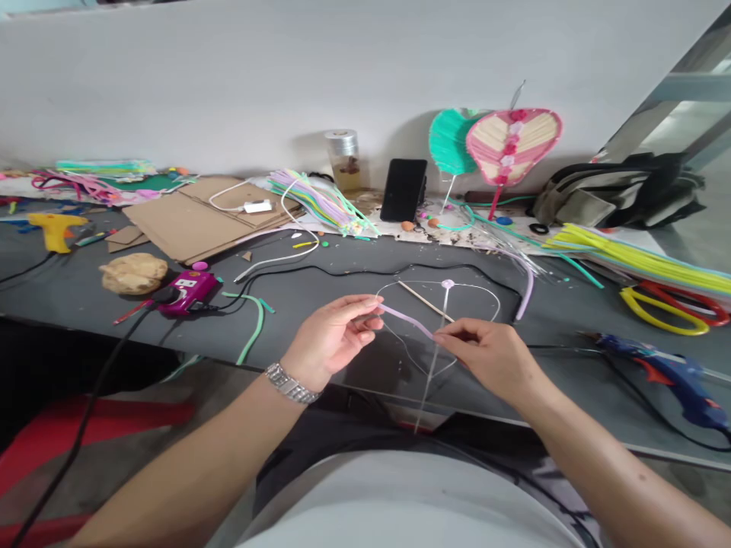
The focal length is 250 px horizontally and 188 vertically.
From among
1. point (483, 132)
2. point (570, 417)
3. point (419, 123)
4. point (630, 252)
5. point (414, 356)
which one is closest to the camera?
point (570, 417)

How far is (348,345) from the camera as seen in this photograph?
0.288 m

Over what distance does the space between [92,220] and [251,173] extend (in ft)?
1.390

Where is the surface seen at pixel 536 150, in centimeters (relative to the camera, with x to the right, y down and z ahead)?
(31.7, -30.2, 45.7)

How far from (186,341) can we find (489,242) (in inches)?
22.62

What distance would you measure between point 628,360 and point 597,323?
2.77 inches

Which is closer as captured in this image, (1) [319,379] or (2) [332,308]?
(1) [319,379]

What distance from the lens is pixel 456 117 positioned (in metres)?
0.454

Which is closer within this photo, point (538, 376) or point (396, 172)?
point (538, 376)

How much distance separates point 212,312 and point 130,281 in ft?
0.528

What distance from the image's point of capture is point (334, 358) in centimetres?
25.8

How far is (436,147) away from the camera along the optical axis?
0.486m

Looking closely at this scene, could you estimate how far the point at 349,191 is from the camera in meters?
0.669

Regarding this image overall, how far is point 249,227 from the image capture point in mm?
538

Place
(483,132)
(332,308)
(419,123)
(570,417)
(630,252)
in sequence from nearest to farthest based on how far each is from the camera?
(570,417), (332,308), (630,252), (483,132), (419,123)

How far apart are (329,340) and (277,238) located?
1.226ft

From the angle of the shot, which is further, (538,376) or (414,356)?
(414,356)

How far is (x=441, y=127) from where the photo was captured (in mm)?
465

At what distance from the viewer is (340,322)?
0.267m

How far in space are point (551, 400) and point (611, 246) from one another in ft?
1.291

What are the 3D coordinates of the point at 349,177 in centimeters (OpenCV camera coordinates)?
(-3.9, -31.1, 60.3)

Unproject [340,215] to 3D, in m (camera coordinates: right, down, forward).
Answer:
(-0.051, -0.156, 0.498)

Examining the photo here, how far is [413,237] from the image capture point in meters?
0.516
